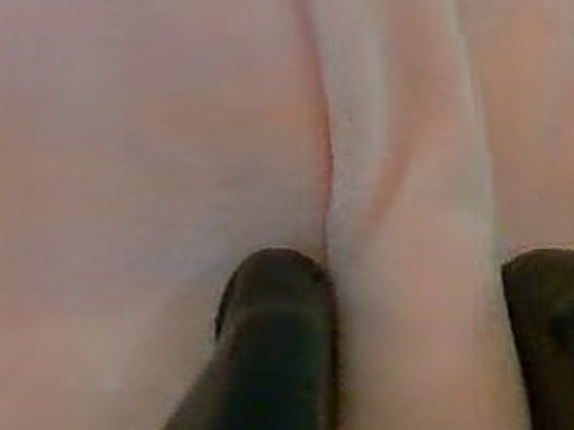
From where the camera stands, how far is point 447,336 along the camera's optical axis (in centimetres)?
7.9

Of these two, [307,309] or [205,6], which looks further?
[205,6]

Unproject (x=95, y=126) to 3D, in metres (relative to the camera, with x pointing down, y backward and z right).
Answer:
(-0.012, -0.105, -0.026)

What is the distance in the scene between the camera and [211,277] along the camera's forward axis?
9.8cm

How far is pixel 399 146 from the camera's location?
98mm

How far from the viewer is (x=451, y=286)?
0.083 m

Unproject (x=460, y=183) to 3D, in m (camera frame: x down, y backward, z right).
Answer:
(-0.004, -0.094, 0.022)

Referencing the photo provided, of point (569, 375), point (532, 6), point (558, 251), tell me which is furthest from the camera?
point (532, 6)

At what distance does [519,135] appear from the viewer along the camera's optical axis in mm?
105

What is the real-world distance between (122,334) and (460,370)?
0.042 metres

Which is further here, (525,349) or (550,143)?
(550,143)

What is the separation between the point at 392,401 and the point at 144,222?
0.042 m

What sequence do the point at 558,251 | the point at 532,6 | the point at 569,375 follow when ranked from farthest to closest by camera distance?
the point at 532,6
the point at 558,251
the point at 569,375

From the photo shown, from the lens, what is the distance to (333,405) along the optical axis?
0.073 meters

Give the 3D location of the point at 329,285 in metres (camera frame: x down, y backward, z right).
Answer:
(0.008, -0.089, 0.005)

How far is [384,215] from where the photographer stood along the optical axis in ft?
0.303

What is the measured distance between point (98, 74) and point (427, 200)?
0.049m

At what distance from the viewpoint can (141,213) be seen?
101mm

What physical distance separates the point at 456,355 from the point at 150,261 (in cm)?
4.2

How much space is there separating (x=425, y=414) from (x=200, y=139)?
1.97 inches

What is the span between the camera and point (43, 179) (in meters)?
0.102

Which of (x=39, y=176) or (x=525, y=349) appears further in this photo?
(x=39, y=176)
